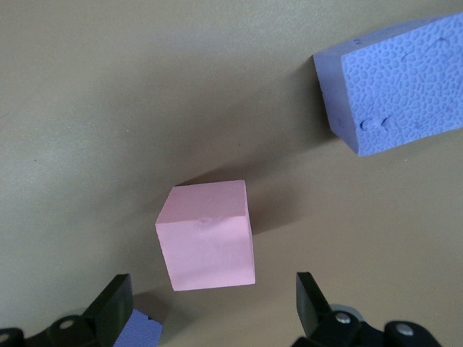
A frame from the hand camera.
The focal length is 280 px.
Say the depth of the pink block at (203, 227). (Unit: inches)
7.2
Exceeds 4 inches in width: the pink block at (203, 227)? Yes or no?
No.
